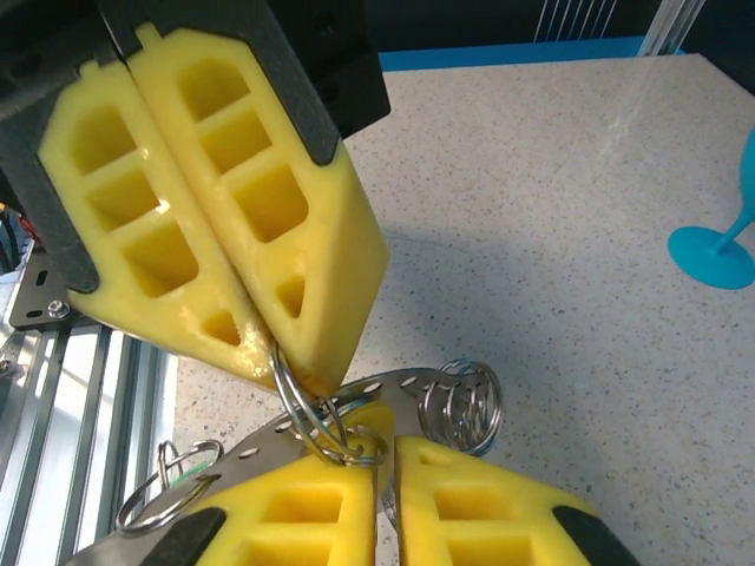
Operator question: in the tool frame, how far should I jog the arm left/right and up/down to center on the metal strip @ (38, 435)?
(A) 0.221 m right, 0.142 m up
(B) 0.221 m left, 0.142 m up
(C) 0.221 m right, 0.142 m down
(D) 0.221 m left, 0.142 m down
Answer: (D)
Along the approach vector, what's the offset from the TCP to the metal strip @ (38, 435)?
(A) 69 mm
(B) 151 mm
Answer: (B)
